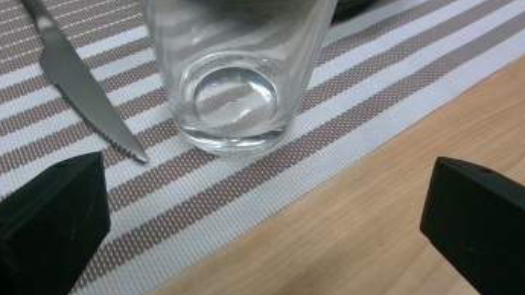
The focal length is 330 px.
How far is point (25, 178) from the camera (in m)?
0.15
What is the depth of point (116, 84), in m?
0.18
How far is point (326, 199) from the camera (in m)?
0.15
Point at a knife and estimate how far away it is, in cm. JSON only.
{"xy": [67, 72], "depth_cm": 18.3}
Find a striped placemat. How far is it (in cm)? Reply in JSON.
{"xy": [448, 26], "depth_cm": 21.7}
